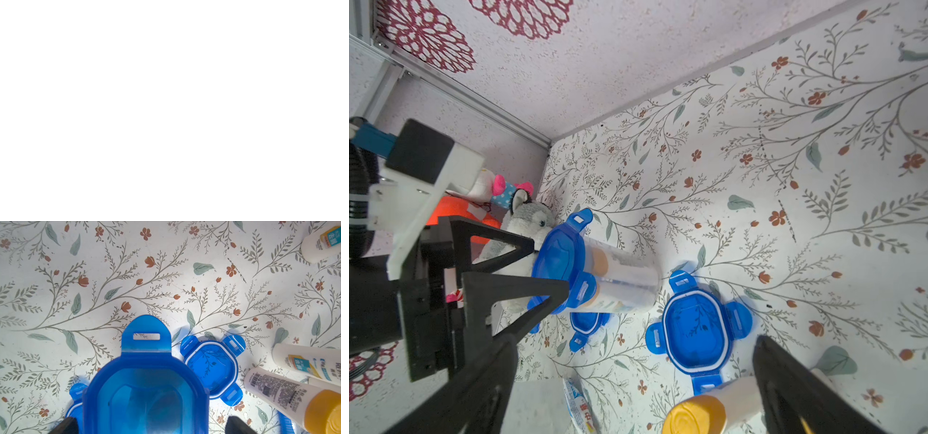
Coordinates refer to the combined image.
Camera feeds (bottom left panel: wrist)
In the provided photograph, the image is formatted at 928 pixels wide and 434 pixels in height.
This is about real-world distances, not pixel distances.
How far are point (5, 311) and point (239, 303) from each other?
0.354 metres

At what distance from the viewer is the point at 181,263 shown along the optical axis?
24.3cm

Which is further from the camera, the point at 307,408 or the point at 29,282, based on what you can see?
the point at 29,282

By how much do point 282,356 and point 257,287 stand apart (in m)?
0.099

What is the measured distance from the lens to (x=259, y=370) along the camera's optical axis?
23.8cm

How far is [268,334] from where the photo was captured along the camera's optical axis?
255mm

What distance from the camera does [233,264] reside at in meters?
0.251

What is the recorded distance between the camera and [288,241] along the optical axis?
0.260 m

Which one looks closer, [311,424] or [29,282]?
[311,424]

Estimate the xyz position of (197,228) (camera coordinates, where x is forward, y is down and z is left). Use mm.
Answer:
(246, -136, -38)

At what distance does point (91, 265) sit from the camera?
230mm

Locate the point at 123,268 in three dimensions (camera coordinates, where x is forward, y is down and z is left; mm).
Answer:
(234, -82, 72)

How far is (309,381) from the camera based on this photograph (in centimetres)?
26.4

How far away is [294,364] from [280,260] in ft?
0.472

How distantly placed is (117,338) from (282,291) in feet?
0.849

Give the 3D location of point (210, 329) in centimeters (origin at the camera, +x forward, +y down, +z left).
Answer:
(24.6, 0.4, -5.9)

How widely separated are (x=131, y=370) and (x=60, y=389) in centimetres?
20.1

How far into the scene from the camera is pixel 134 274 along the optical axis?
9.29 inches

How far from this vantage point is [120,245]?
234 millimetres

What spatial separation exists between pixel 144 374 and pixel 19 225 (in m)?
0.292

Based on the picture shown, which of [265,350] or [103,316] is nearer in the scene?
[103,316]
